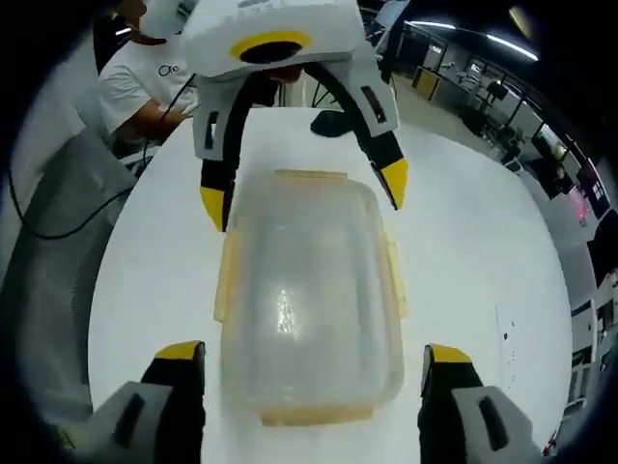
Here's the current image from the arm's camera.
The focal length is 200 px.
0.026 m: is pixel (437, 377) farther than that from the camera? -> Yes
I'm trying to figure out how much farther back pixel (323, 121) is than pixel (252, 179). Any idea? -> 0.055 m
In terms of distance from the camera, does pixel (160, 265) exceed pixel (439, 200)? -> No
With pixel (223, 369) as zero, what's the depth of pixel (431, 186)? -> 0.142 m
